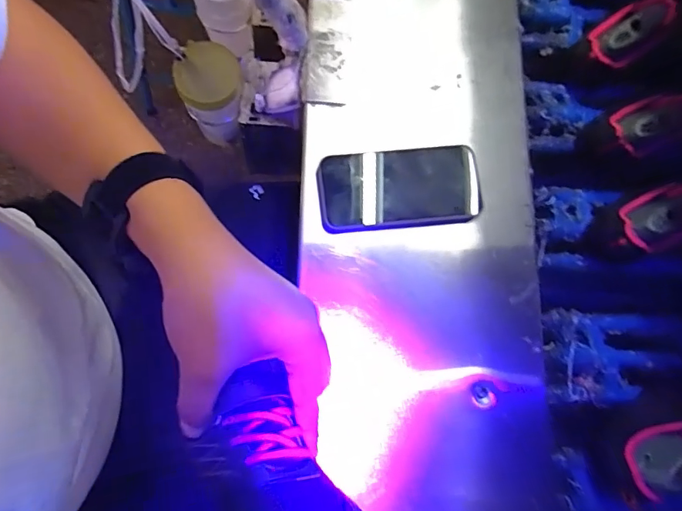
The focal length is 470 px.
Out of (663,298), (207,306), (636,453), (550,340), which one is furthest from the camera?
(663,298)

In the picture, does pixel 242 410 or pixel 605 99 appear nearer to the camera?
pixel 242 410

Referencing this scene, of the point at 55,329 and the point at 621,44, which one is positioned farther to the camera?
the point at 621,44

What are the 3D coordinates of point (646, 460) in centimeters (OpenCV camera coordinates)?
(27.4, 18.5, 43.8)

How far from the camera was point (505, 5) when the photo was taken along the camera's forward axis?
0.553m

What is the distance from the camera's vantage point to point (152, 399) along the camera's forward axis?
0.485 m

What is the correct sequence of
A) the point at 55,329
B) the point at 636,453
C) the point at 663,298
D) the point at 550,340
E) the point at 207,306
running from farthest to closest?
the point at 663,298
the point at 550,340
the point at 636,453
the point at 55,329
the point at 207,306

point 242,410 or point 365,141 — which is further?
point 365,141

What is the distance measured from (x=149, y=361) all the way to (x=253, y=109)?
31.2 centimetres

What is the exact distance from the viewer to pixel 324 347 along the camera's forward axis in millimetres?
283

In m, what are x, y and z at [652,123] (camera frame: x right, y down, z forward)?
(0.316, -0.135, 0.496)

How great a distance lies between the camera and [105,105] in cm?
29.5

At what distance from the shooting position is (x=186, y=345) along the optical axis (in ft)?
0.852

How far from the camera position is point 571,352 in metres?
0.511

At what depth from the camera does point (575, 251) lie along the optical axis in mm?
545

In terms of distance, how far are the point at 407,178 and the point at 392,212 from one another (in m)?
0.039

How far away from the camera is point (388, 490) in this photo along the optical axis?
1.029 meters

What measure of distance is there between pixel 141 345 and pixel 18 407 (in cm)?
20.8

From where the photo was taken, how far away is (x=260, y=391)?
282 millimetres

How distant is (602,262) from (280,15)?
440mm

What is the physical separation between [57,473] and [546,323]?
1.556 ft

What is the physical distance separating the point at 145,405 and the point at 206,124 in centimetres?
34.1

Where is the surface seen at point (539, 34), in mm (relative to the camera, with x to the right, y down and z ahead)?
(251, -283, 611)
